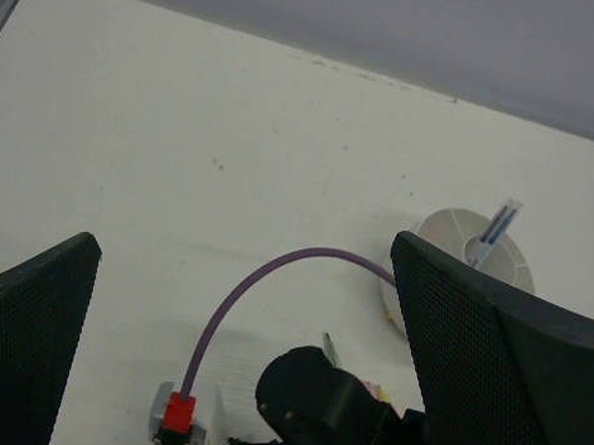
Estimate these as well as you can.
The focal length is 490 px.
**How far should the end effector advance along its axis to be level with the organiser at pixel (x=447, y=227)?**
9.7 inches

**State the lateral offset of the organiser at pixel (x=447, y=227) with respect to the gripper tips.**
8.3 inches right

